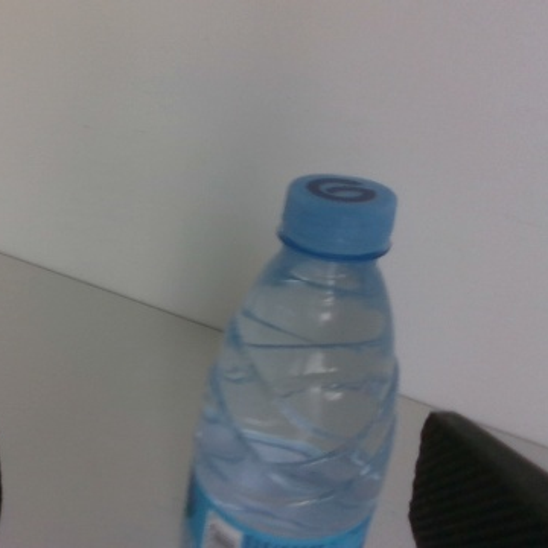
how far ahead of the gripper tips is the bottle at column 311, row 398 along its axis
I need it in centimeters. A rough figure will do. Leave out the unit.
8

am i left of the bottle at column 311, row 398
yep

